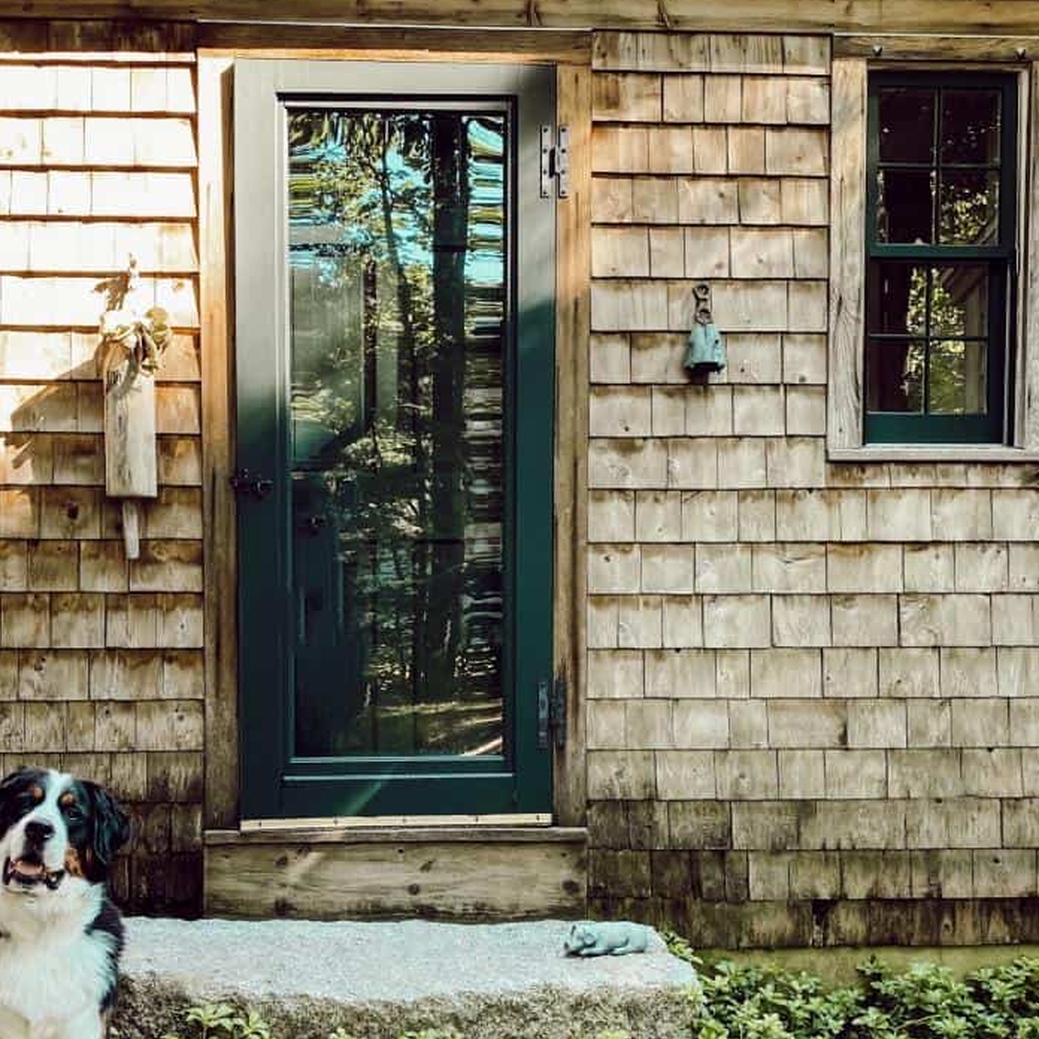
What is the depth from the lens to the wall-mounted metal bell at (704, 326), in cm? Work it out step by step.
Edge pixels: (704, 282), (704, 383)
True size across the line of sight: about 32.7 cm
Size in pixels = 383 - 282 = 101 px
Focal length: about 1320 px
Depth = focal length * true size / size in pixels = 1320 * 32.7 / 101 = 427.4 cm
